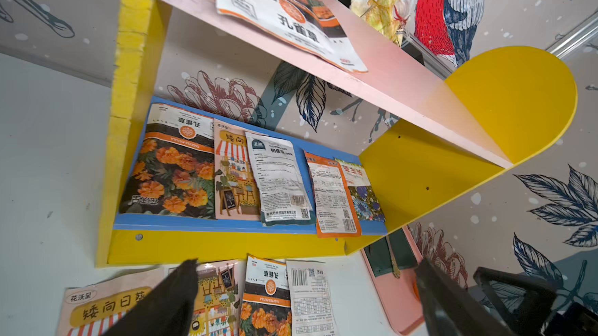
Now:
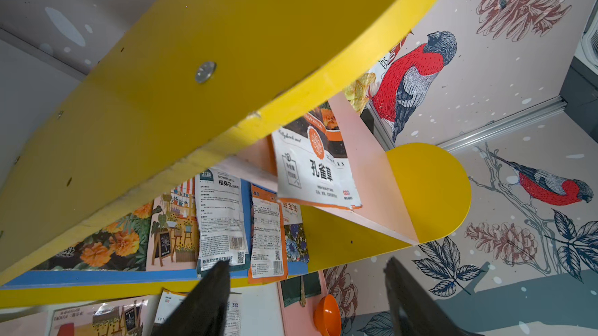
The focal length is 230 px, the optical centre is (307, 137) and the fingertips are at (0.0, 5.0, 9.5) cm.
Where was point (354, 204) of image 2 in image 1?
[356, 69]
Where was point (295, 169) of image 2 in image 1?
[251, 8]
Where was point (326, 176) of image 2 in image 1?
[306, 34]
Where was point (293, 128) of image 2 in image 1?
out of view
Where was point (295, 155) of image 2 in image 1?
[254, 2]
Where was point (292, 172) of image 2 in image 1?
[244, 6]
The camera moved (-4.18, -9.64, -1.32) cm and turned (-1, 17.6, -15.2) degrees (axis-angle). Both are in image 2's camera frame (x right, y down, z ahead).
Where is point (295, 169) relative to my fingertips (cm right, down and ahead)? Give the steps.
In image 1: (251, 8)
Lens distortion: small
With the camera's turn undone = (251, 8) rotated by (1, -17.6, 15.2) degrees = (211, -33)
Shift in y = -33 − 169 = -202 px
Pixels from centre = -33 − 137 = -170 px
Depth = (focal length × move down − pixels from centre × move ahead) / shift = (230 × (-9.64) − (-170) × (-1.32)) / (-202) = (-2217.2 − 224.4) / (-202) = -2441.6 / (-202) = 12.1 cm
Right of the camera ≈ -0.6 cm
Down from the camera ≈ 1.5 cm
From the fingertips = (right, down, depth) − fingertips = (-0.6, 1.5, 12.1) − (0.0, 5.0, 9.5) = (-0.6, -3.5, 2.6) cm
Between the fingers? no
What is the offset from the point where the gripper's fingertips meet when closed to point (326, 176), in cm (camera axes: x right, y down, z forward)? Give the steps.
In image 1: (306, 34)
Lens distortion: small
With the camera's turn undone = (306, 34) rotated by (1, -17.6, 15.2) degrees = (263, 20)
Shift in y = 20 − 176 = -156 px
Pixels from centre = 20 − 137 = -117 px
Depth = (focal length × move down − pixels from centre × move ahead) / shift = (230 × (-9.64) − (-117) × (-1.32)) / (-156) = (-2217.2 − 154.44) / (-156) = -2371.64 / (-156) = 15.2 cm
Right of the camera ≈ 1.2 cm
Down from the camera ≈ 2.4 cm
From the fingertips = (right, down, depth) − fingertips = (1.2, 2.4, 15.2) − (0.0, 5.0, 9.5) = (1.2, -2.6, 5.7) cm
Between the fingers? no
